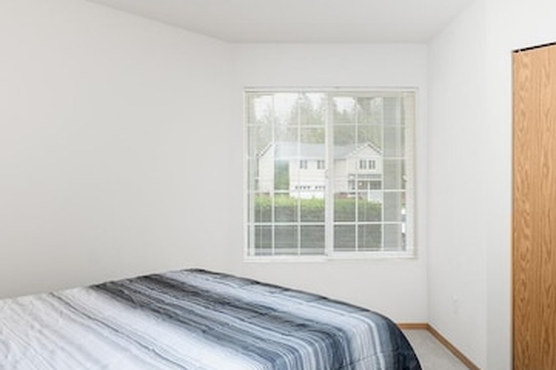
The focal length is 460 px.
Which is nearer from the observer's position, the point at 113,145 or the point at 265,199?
the point at 113,145

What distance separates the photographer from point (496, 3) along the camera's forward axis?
3.09 meters

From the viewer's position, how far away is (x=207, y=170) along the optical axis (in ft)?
13.4

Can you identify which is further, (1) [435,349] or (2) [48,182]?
(1) [435,349]

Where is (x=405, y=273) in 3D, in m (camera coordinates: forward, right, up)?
(4.27, 1.19, -0.82)

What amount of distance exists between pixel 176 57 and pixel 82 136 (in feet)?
3.50

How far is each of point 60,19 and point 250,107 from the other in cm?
173

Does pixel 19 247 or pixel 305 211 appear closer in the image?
pixel 19 247

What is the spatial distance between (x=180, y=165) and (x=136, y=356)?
247 cm

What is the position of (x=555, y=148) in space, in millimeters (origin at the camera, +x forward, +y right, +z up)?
(2851, 1710, 222)

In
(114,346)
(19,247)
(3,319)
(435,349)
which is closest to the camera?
(114,346)

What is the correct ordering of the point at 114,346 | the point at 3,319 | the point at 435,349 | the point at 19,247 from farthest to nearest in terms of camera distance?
the point at 435,349, the point at 19,247, the point at 3,319, the point at 114,346

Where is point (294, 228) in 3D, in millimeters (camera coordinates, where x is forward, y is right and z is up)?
(4346, 161, -414)

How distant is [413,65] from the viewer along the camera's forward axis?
13.9 feet

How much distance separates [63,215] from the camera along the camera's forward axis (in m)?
3.22

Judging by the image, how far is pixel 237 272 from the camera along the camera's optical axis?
4.21 metres

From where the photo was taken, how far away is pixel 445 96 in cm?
384

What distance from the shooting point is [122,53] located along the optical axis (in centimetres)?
354

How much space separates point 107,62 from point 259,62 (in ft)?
4.53

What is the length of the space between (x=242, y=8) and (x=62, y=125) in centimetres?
153

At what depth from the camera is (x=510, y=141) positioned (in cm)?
306

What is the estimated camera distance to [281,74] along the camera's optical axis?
14.0 feet

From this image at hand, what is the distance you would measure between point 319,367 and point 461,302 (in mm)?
2308
